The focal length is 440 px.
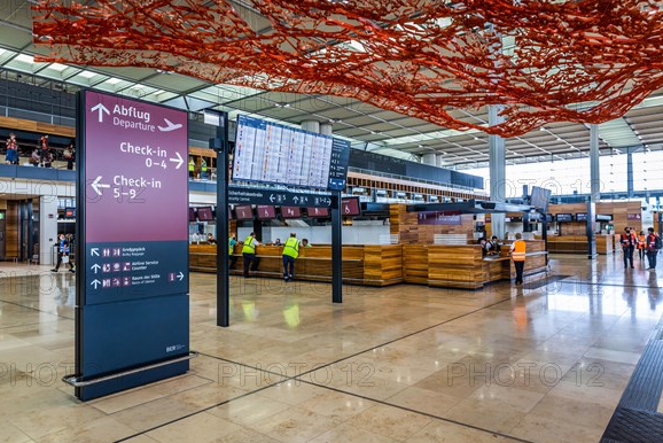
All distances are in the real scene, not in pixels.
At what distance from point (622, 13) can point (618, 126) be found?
35128 mm

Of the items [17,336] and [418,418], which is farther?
[17,336]

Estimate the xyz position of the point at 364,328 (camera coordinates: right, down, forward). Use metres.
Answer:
(0.48, 1.59, 6.47)

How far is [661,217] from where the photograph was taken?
34381 mm

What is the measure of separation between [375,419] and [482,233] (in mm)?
20461

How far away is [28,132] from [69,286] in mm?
10336

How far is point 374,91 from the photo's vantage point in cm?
617

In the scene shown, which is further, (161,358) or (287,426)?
(161,358)

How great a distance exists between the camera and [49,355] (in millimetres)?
5214

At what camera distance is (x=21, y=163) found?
1744 centimetres

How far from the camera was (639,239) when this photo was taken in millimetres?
18548

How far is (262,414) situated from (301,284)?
8902 millimetres

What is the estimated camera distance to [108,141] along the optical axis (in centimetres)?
396

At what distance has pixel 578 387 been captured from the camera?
3.97 meters

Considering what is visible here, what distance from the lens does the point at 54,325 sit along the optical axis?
6879 mm

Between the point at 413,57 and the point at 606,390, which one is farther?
the point at 413,57

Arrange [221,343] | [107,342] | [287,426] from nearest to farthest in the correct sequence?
[287,426] < [107,342] < [221,343]

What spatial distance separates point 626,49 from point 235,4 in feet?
40.2

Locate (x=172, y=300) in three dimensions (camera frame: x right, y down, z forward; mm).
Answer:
(-1599, 791, 4396)

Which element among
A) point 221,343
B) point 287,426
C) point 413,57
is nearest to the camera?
point 287,426

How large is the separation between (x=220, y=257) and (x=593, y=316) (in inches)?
244

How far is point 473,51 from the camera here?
191 inches

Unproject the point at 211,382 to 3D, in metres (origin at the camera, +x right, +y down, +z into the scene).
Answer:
(-1.15, 1.54, 4.17)
